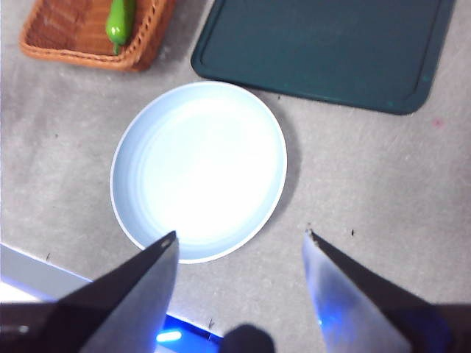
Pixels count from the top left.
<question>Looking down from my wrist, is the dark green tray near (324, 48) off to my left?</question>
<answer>no</answer>
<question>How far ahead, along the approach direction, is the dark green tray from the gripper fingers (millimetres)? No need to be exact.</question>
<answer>279 millimetres.</answer>
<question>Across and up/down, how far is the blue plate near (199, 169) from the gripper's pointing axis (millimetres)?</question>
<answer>You'd move 46 millimetres left and 56 millimetres down.</answer>
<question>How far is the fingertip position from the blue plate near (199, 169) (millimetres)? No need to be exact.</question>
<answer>Around 245 millimetres to the blue plate.</answer>
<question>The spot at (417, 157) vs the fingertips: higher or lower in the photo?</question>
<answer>In the photo, the spot at (417, 157) appears higher than the fingertips.</answer>
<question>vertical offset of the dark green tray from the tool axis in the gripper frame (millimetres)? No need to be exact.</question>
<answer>71 millimetres up.</answer>
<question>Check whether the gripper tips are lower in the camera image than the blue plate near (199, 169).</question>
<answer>Yes.</answer>
